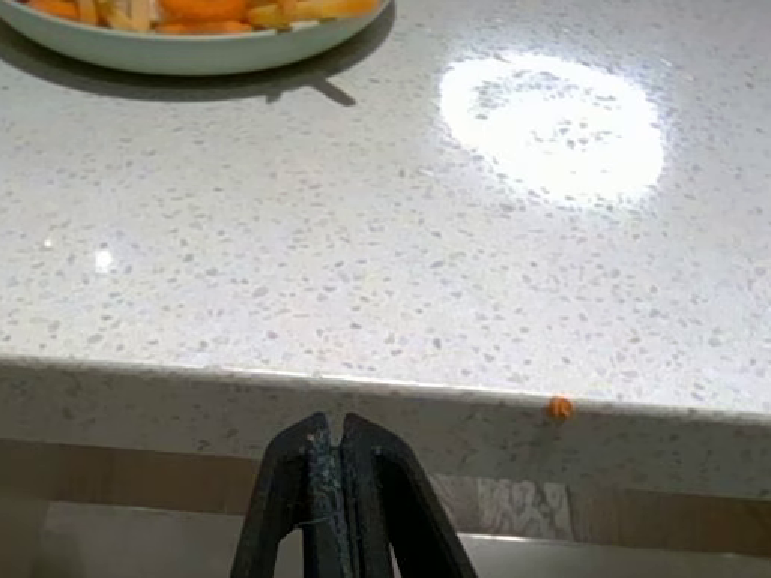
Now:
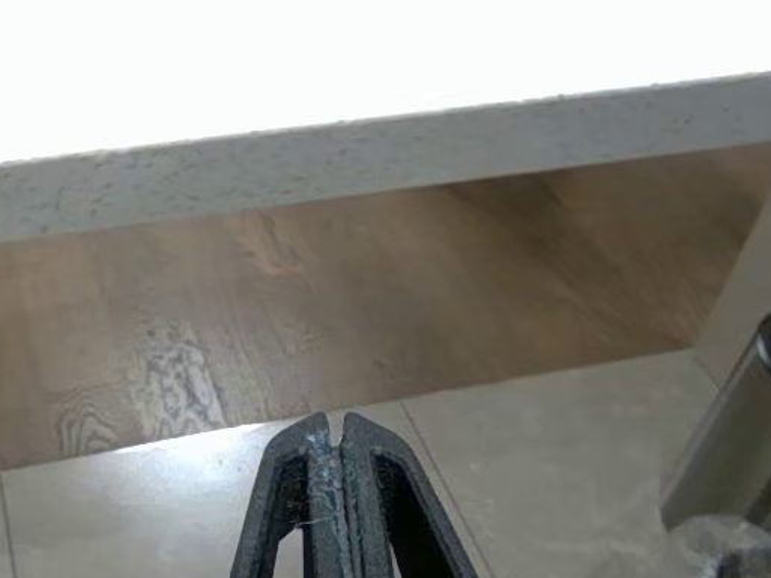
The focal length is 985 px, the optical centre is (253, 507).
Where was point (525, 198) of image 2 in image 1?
out of view
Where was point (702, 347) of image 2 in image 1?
out of view
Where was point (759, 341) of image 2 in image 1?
out of view
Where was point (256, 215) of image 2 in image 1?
hidden
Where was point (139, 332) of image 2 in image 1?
hidden
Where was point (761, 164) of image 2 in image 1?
out of view
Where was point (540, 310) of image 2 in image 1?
out of view
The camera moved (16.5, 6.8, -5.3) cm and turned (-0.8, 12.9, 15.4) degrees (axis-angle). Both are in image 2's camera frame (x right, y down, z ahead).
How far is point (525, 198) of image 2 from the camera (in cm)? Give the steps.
Match in image 1: out of view, so can't triangulate
Estimated depth ≈ 195.9 cm
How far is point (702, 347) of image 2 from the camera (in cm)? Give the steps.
Match in image 1: out of view, so can't triangulate
Estimated depth ≈ 160.1 cm
